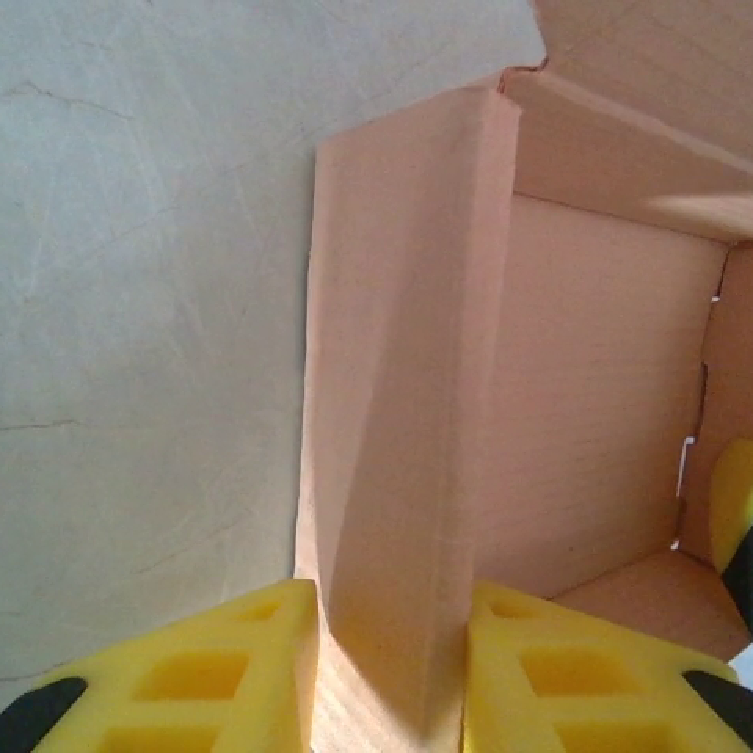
Looking at the image, how far left or right of the fingertips is the box located at 595,265 (centimeters)? No need to be exact. Answer in JSON. Positive means right.

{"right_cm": 5}

In the gripper's own coordinates, how far up or down is the box located at 595,265 from its approach axis (centimeters)? No need to be exact. Answer in JSON. Count down as positive.

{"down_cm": -3}

